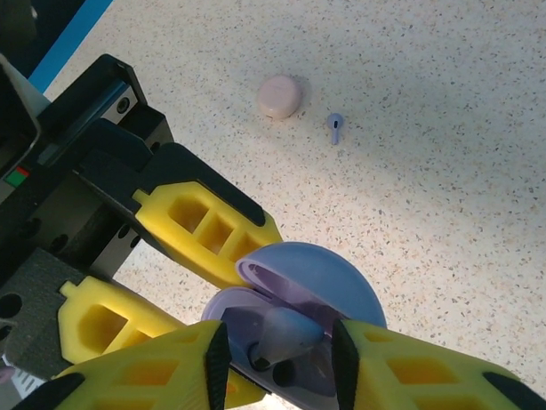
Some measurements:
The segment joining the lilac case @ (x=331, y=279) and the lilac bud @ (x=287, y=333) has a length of 1.9 centimeters.
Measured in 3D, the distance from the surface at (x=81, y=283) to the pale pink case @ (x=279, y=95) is 30.7 centimeters.
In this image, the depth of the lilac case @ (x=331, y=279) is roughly 9.2 centimeters.
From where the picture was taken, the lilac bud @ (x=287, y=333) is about 9.5 centimeters away.
